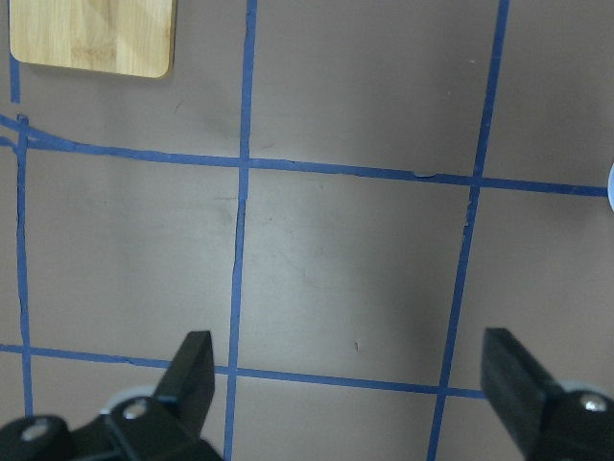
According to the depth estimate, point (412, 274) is 19 inches from the camera.
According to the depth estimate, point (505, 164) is 18 inches from the camera.
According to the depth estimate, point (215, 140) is 18 inches from the camera.
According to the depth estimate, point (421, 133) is 18 inches from the camera.
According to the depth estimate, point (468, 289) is 19 inches from the camera.
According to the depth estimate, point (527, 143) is 18 inches from the camera.
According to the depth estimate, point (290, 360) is 20 inches from the camera.
